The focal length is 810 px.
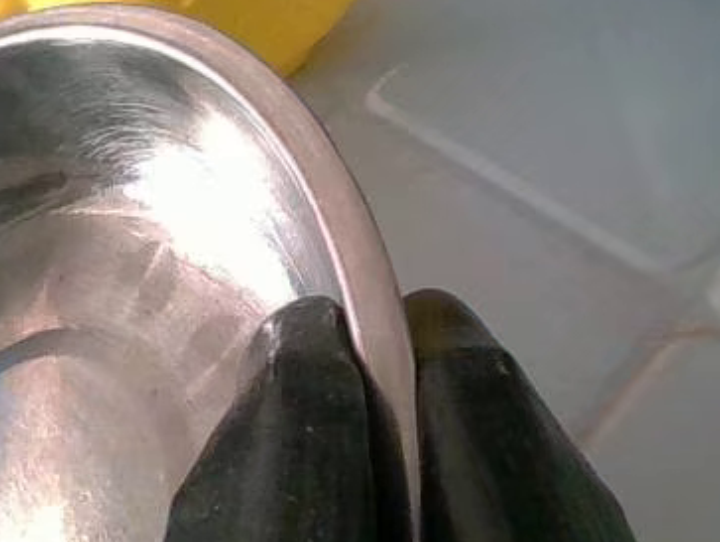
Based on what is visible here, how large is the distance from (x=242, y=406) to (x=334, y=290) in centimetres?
1.8

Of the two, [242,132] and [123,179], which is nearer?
[242,132]

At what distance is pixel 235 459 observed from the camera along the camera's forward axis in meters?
0.065

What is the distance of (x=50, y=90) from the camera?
131 millimetres

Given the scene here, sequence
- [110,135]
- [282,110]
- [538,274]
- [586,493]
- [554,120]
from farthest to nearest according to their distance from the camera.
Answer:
[554,120] > [538,274] > [110,135] > [282,110] > [586,493]

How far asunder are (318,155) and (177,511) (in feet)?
0.143

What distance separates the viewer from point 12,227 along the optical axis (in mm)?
157

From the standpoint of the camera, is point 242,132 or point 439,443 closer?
point 439,443

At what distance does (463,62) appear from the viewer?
0.736 feet

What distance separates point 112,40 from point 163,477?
65mm

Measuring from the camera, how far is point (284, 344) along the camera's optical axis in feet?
0.250

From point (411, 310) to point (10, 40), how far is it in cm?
8.4

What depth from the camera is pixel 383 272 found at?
0.269 feet

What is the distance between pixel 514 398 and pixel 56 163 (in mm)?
108

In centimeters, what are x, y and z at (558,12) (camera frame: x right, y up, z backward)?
(5.6, 7.3, -23.5)

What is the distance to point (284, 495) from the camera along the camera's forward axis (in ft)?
0.197

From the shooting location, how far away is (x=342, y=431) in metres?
0.065

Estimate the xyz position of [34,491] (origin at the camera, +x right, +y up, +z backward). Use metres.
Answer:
(-0.055, -0.038, -0.132)

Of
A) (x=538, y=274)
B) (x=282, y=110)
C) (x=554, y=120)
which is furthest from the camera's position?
(x=554, y=120)

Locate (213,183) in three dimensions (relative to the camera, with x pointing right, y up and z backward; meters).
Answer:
(-0.024, 0.014, -0.128)

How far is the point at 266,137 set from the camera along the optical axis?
9.7cm

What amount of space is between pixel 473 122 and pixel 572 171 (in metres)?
0.031
